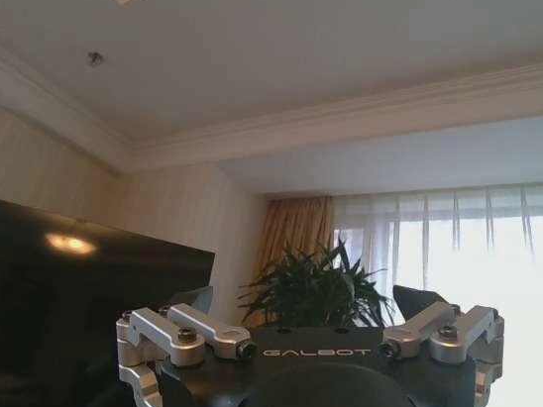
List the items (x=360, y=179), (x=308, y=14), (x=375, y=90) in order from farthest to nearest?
1. (x=360, y=179)
2. (x=375, y=90)
3. (x=308, y=14)

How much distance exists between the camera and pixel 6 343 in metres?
1.643

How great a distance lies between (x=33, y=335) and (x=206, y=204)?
3.606ft

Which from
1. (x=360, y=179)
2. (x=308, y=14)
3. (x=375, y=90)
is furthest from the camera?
(x=360, y=179)

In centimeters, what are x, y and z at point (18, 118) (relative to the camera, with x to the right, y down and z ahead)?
(-147.5, -49.7, 230.2)

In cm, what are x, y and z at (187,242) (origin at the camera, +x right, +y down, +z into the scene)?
(-48.5, 22.3, 228.0)

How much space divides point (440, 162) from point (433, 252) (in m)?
0.626

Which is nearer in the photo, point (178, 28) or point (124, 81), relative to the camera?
point (178, 28)

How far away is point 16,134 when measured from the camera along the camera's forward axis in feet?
7.524

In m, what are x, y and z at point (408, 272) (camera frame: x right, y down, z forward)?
(0.866, 0.437, 2.426)

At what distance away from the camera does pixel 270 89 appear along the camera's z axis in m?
2.063

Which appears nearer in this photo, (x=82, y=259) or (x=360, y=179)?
(x=82, y=259)

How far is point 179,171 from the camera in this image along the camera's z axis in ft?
8.335

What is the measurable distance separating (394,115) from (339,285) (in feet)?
2.851

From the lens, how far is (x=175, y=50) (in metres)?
1.894

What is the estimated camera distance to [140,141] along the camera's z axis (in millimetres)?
2800

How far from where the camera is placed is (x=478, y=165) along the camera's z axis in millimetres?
2044

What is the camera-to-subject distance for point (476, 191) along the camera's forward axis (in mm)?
2415

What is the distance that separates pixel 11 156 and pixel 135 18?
1.167 meters

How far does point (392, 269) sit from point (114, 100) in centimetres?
203.0

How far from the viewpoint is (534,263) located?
2.107m

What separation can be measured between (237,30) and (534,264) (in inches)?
78.59

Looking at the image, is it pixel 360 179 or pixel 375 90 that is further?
pixel 360 179
